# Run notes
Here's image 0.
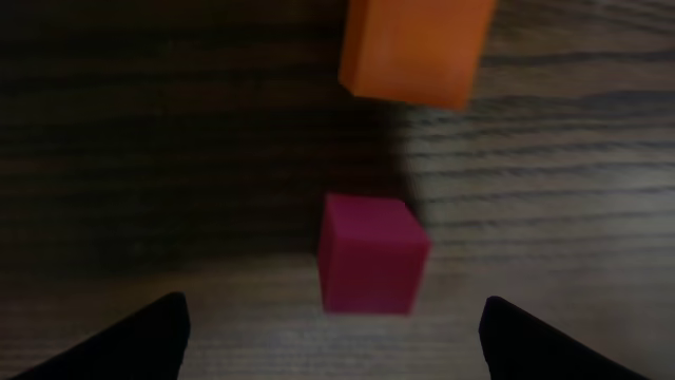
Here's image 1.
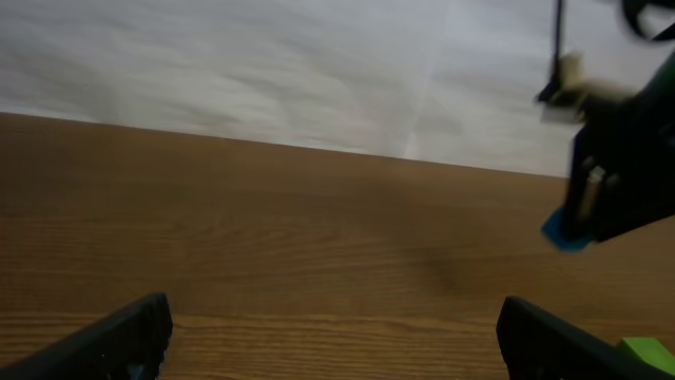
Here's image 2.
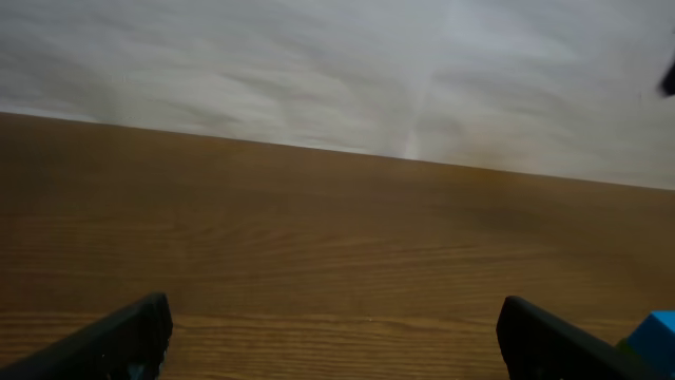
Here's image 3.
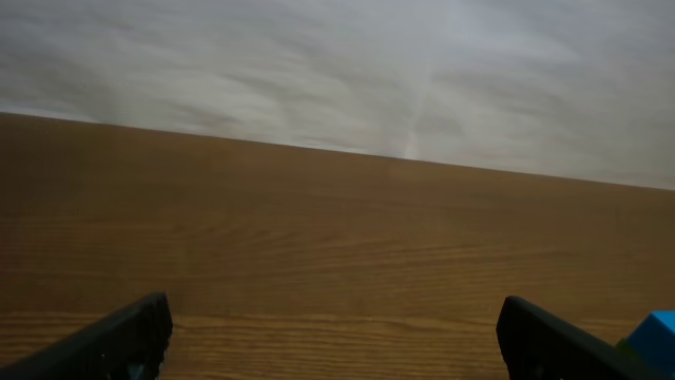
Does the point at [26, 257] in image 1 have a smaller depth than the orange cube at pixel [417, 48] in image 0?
No

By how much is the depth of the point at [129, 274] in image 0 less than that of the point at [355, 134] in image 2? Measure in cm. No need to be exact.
54

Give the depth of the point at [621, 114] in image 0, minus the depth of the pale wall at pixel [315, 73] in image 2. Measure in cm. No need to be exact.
-47

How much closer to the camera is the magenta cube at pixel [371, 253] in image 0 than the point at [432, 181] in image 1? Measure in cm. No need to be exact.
53

